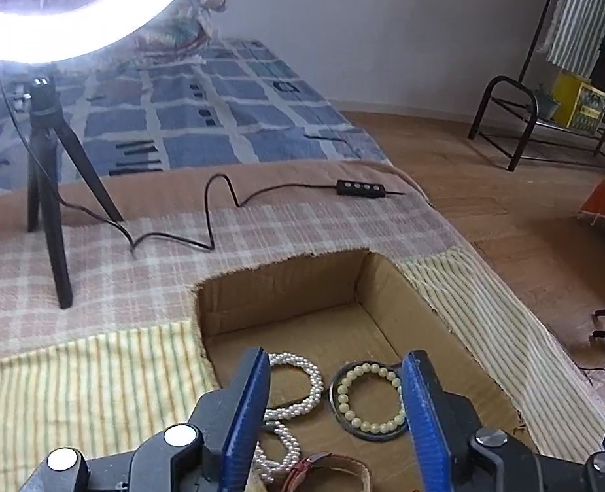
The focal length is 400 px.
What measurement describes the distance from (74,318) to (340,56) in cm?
159.2

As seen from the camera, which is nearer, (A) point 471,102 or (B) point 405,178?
(B) point 405,178

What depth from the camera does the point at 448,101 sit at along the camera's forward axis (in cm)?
191.8

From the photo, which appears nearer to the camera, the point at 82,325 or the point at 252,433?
the point at 252,433

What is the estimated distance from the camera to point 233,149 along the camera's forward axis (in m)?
0.627

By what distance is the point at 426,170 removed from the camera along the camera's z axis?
144.4 centimetres

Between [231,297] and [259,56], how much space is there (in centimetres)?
107.9

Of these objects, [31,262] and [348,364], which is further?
[31,262]

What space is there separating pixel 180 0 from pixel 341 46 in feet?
2.960

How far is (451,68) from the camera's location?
178.7cm

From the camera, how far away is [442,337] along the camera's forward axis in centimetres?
29.1

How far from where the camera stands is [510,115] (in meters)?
2.006

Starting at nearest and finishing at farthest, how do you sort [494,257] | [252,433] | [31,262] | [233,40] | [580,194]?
[252,433] < [31,262] < [494,257] < [233,40] < [580,194]

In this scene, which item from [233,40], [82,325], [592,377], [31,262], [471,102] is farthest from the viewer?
[471,102]

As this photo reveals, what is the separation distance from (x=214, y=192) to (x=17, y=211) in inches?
10.16

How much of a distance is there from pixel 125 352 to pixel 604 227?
171.6 centimetres

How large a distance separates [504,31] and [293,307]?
2089mm

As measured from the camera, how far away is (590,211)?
1.330m

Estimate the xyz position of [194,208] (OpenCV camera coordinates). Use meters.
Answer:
(-0.127, -0.044, 0.462)

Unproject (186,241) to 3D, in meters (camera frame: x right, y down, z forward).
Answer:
(-0.121, -0.006, 0.408)

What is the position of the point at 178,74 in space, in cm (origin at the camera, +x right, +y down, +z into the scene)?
(-31.7, -42.8, 91.6)

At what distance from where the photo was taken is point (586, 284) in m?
1.061

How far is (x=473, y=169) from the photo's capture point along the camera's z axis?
1533 millimetres
